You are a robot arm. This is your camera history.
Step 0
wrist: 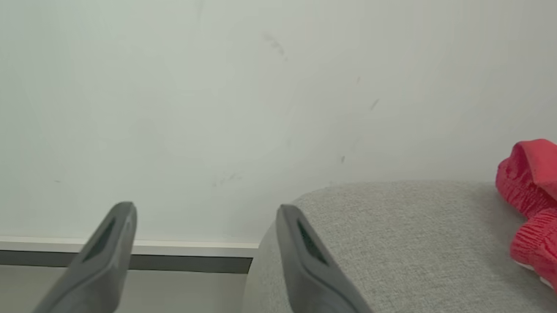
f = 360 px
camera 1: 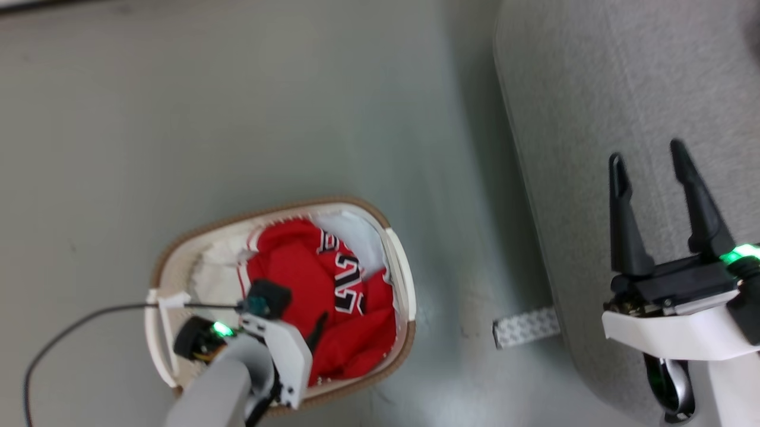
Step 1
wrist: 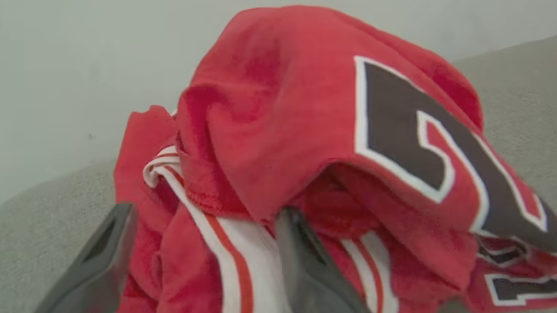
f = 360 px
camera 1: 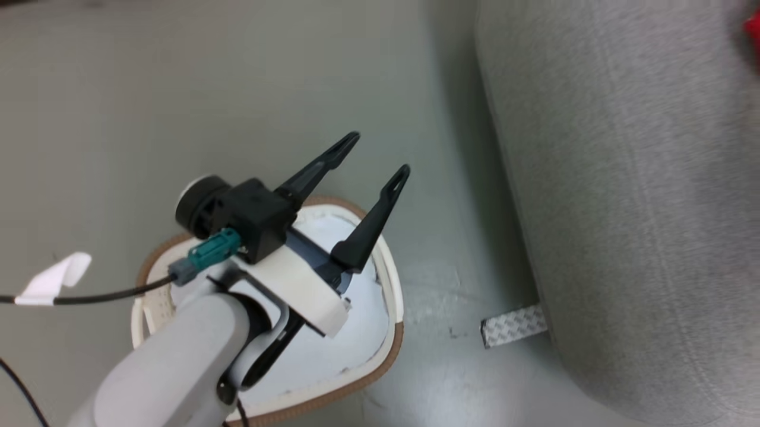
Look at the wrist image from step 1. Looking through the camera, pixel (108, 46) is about 0.451 m away.
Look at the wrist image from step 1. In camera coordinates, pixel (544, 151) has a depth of 0.258 m.
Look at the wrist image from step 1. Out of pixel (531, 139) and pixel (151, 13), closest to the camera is pixel (531, 139).
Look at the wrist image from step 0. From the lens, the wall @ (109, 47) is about 0.494 m away.
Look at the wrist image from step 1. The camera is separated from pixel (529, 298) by 0.132 m.
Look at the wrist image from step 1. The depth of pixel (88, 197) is 0.242 m.
